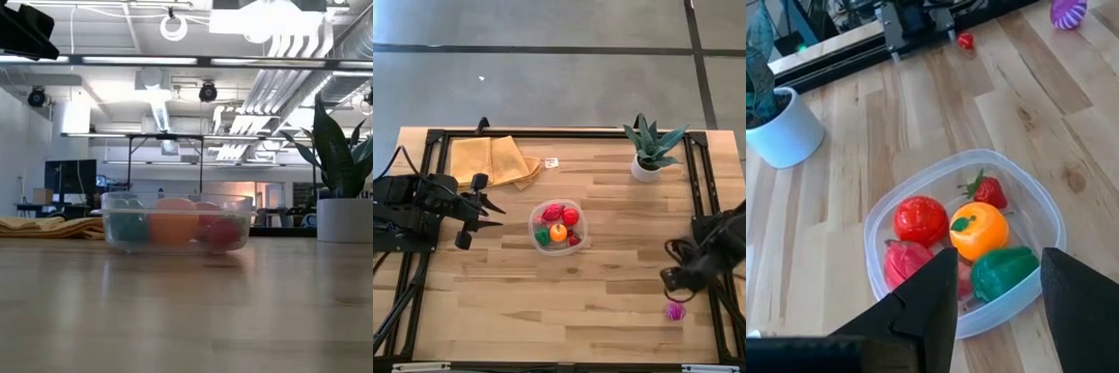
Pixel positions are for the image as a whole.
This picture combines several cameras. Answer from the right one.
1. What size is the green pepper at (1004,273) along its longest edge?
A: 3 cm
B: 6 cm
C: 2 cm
B
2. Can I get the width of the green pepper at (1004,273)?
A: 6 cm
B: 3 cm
B
